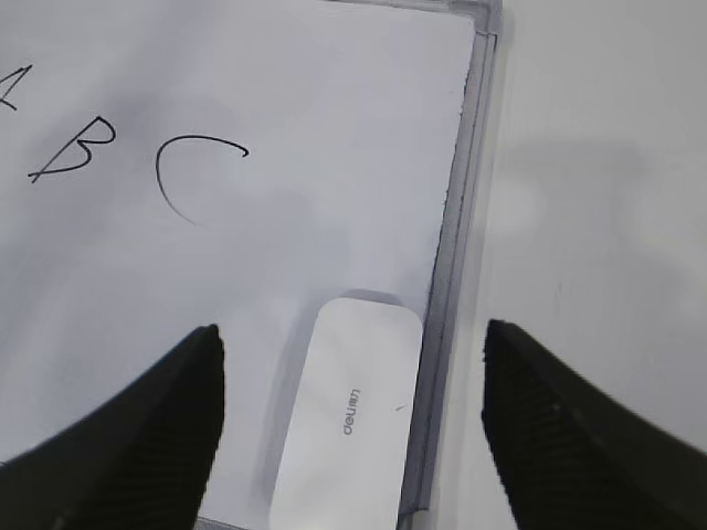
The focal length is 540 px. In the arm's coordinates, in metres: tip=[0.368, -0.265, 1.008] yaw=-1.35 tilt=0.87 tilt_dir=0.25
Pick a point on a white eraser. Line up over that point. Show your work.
White eraser: at (343, 466)
Spot straight below the gripper: (354, 439)
Offset right in the picture ≈ -0.006 m
Offset up in the picture ≈ -0.012 m
Picture right, in the arm's axes = (cos(yaw), sin(yaw)) = (cos(-1.35), sin(-1.35)) = (0.219, -0.976)
Picture up, in the arm's axes = (-sin(yaw), cos(yaw)) = (0.976, 0.219)
Move = offset right · picture right + offset up · picture up = -0.006 · (0.219, -0.976) + (-0.012) · (0.976, 0.219) = (-0.013, 0.003) m
New position = tip + move = (0.368, -0.265) + (-0.013, 0.003) = (0.355, -0.262) m
Distance to move = √((-0.013)² + 0.003²) = 0.013 m
Lined up before moving (within 0.02 m)? 0.013 < 0.02, so yes
